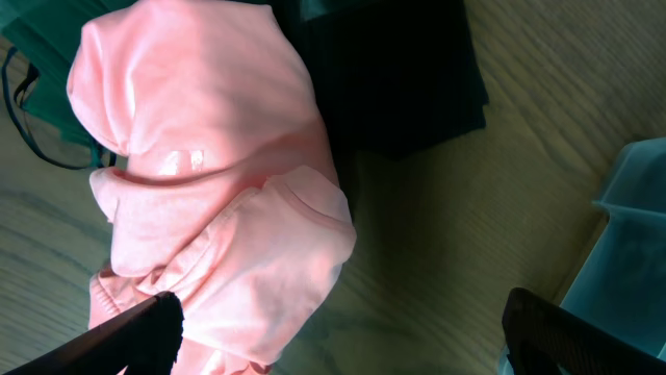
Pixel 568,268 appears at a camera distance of 29.1 cm.
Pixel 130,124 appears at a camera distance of 17.1 cm.
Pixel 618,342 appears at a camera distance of 6.4 cm.
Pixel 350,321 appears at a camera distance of 26.0 cm.
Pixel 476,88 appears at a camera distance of 24.7 cm.
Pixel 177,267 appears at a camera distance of 17.2 cm.
